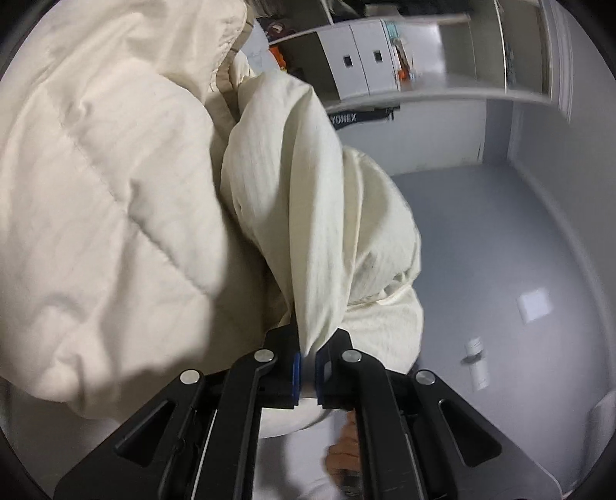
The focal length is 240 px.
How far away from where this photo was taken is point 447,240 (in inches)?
67.21

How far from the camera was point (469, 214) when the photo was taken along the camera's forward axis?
1742mm

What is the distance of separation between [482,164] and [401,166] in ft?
3.35

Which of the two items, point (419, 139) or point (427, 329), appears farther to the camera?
point (419, 139)

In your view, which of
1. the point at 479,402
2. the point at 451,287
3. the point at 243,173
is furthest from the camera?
the point at 451,287

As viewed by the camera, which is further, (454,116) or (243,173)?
(454,116)

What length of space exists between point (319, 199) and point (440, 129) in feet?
7.57

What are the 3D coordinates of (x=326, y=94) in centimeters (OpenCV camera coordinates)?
(13.0, -105.2, 132.0)

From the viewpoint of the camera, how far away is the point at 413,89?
1074 millimetres

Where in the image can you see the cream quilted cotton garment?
(115, 192)

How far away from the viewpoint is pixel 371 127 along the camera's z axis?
176.8 centimetres

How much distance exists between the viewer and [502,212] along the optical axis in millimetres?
1614

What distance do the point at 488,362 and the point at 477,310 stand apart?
40.5 centimetres

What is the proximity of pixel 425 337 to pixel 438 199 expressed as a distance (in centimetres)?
127.8

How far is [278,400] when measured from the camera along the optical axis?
0.214 feet

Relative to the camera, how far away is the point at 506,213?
1.59 metres

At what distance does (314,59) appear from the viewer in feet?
4.04

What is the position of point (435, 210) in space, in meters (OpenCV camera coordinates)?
(1.159, -0.375, 1.882)
